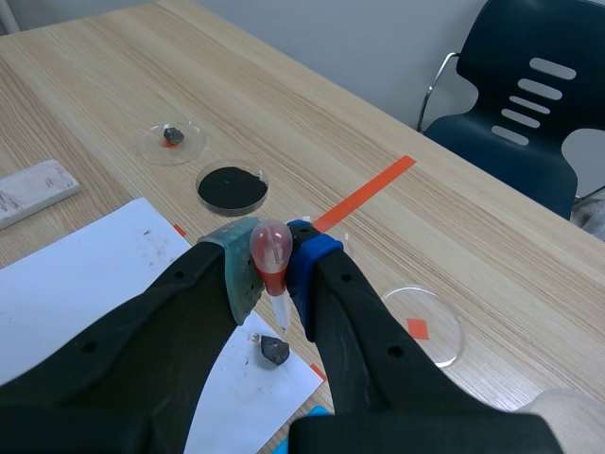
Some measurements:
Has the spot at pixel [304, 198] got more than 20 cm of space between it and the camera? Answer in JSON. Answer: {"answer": true}
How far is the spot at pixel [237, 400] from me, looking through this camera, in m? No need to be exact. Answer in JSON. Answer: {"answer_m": 0.32}
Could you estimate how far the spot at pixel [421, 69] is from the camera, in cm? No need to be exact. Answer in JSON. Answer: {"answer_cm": 110}
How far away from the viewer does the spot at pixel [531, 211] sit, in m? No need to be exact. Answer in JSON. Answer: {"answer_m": 0.50}
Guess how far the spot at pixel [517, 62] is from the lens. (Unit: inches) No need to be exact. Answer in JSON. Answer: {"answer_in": 36}
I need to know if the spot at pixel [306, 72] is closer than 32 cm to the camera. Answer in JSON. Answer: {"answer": false}
